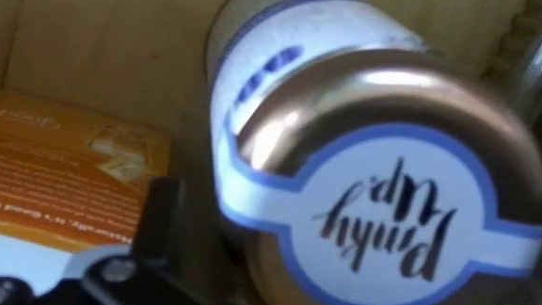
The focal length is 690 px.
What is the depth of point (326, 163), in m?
0.12
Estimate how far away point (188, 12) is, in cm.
25.7
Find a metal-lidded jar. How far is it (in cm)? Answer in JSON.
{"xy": [383, 173], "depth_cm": 12.4}
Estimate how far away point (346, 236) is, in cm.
12.8
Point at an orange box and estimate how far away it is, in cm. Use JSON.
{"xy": [27, 197], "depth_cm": 18.9}
